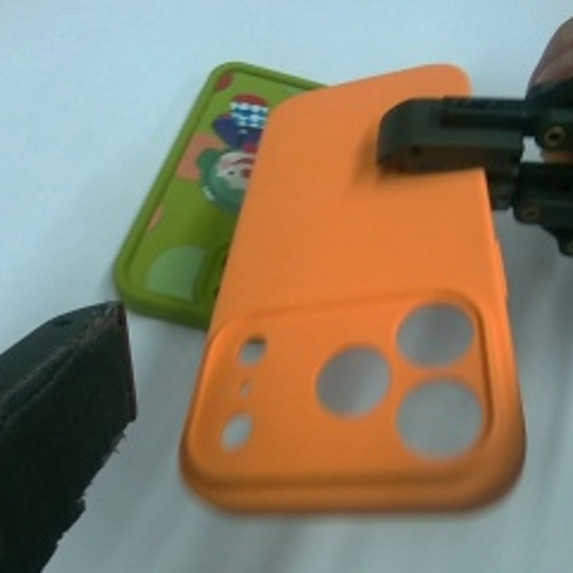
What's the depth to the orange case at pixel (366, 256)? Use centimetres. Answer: 12.9cm.
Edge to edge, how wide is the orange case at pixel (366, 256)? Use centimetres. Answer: 6.9cm
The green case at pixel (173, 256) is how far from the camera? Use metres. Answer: 0.216m.
